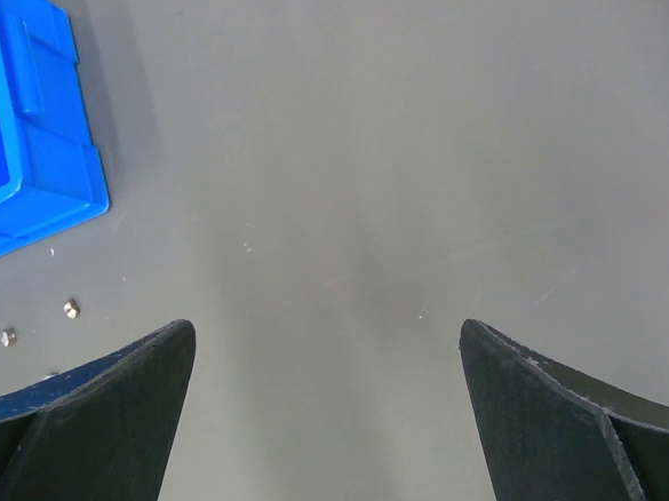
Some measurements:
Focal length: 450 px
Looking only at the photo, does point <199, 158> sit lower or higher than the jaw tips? Point <199, 158> is higher in the photo.
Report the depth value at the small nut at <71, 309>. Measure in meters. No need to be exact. About 0.36 m from the camera.
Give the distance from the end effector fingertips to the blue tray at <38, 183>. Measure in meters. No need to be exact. The gap is 0.26 m.
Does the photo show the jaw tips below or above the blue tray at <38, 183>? The jaw tips appear below the blue tray at <38, 183> in the photo.
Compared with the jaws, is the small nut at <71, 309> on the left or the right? It's left for the small nut at <71, 309>.
